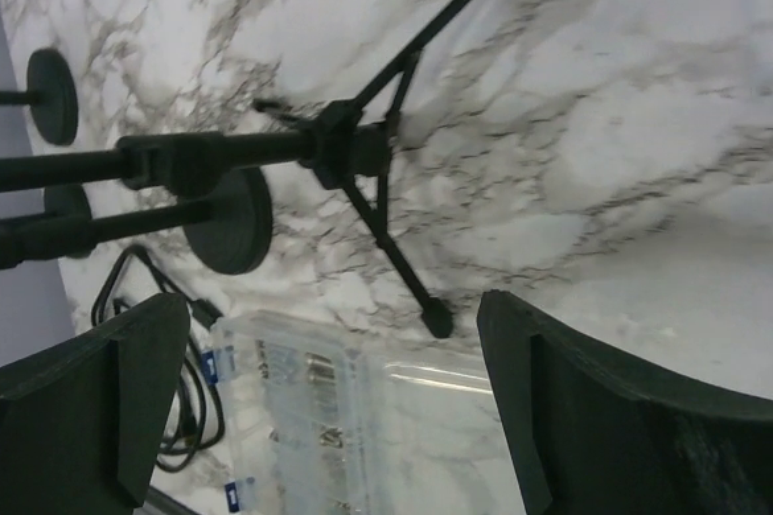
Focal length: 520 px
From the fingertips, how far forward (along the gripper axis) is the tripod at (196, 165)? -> About 5.1 cm along the axis.
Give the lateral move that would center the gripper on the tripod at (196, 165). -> For the tripod at (196, 165): 4.7 cm left.
